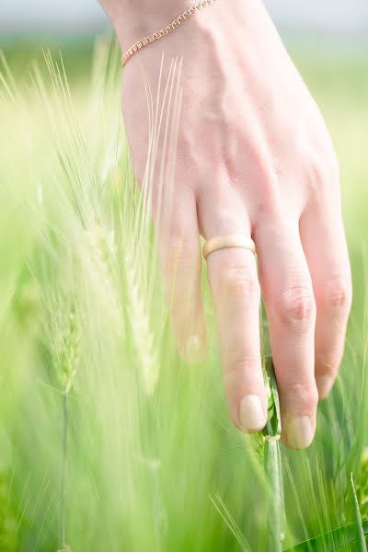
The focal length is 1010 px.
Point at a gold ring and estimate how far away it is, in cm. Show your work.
Location: (228, 243)
Edge pixels: (203, 246), (253, 241)
Apparent span = sqrt((253 - 203)^2 + (246 - 241)^2) = 50 px
Actual span: about 1.9 cm
Depth = focal length * actual span / apparent span = 1010 * 1.9 / 50 = 38.4 cm
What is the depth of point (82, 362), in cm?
32.1
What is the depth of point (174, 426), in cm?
32.5
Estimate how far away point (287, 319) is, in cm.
38.1
